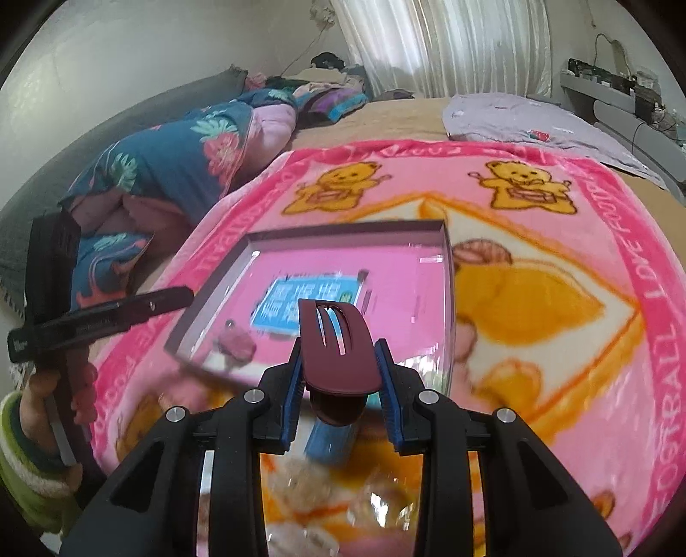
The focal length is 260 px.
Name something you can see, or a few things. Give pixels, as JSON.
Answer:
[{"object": "hair tie", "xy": [236, 340]}, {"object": "box", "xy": [446, 274]}]

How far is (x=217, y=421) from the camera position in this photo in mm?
64

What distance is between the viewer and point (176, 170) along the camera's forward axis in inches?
18.17

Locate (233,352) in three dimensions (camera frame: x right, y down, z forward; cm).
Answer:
(-11.9, 8.0, 27.0)

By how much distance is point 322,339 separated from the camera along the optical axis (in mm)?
106

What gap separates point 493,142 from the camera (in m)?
0.496

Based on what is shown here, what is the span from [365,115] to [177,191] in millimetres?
995

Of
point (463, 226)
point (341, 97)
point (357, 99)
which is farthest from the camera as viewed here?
point (357, 99)

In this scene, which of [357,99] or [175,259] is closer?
[175,259]

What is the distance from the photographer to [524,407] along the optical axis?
15.7 centimetres

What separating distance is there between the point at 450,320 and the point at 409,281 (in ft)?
0.288

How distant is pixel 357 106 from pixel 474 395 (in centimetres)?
151.3

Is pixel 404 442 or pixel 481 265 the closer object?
pixel 404 442

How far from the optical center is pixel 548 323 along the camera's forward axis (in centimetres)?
19.7

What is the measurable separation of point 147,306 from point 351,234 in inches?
10.34

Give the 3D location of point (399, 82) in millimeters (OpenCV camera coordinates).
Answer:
(574, -1938, 1967)

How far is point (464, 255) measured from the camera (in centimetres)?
29.5

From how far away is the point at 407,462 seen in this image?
15.9 cm
